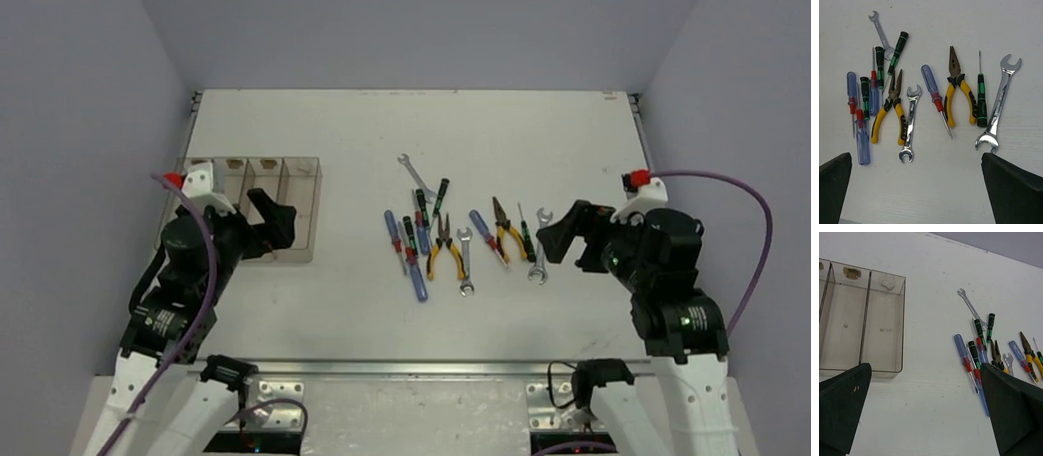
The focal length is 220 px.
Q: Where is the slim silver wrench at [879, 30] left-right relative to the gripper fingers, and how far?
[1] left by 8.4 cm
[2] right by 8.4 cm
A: 1
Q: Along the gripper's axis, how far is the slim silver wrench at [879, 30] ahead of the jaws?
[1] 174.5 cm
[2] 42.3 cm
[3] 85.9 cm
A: 2
